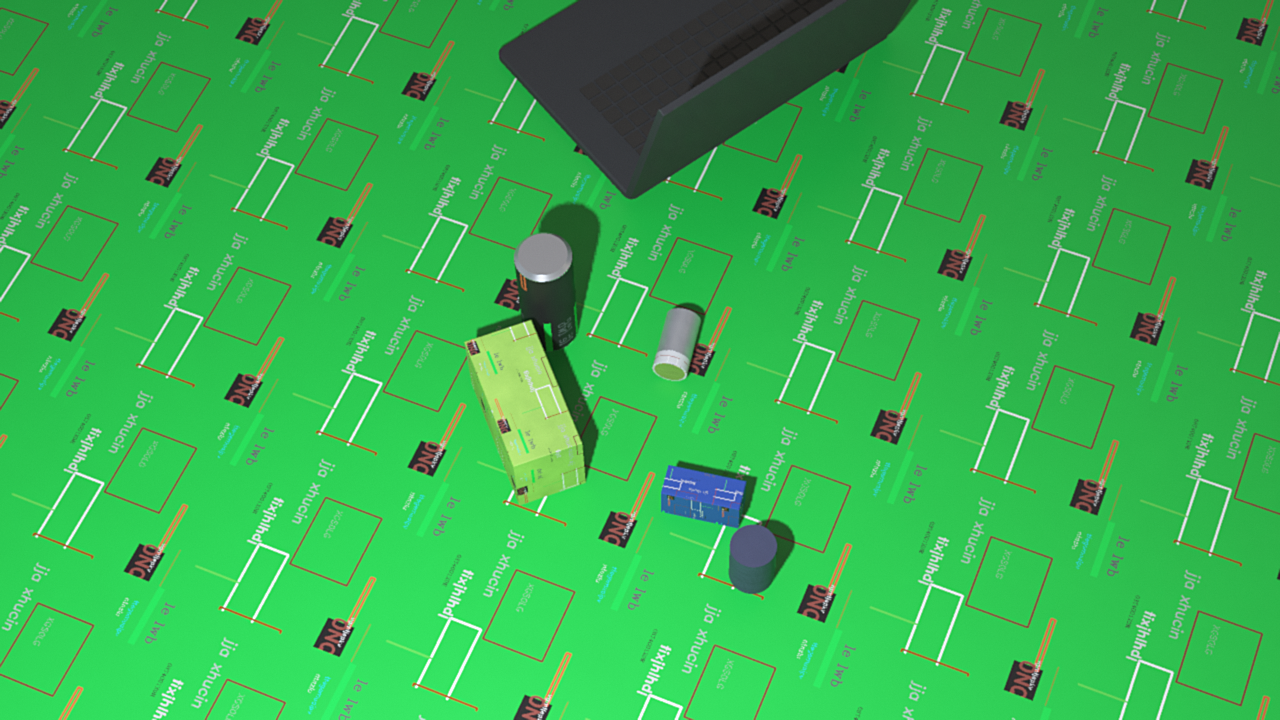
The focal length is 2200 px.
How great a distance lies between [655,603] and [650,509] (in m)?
0.09

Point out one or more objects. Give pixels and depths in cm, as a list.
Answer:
- cylinder (752, 559): 192.2 cm

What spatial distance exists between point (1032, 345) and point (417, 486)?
1.956ft

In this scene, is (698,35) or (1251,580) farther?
(698,35)

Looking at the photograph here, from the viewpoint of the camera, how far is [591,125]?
221.3cm

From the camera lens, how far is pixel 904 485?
2019mm

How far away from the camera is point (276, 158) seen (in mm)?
2215

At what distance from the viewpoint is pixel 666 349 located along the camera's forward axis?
2.06 meters

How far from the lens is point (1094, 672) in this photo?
1924 millimetres

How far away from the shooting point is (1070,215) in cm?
216.3

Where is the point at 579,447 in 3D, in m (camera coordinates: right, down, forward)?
(-0.054, 0.078, 1.963)

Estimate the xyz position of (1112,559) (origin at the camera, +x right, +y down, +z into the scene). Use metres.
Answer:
(0.425, 0.179, 1.978)

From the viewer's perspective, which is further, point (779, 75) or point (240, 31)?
point (240, 31)

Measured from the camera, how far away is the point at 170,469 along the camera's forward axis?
2041 mm

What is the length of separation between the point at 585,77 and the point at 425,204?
0.21m

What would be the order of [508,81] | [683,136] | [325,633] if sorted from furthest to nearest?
[508,81]
[683,136]
[325,633]

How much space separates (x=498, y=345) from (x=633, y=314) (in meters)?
0.17

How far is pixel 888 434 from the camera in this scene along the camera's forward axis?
2.04 meters
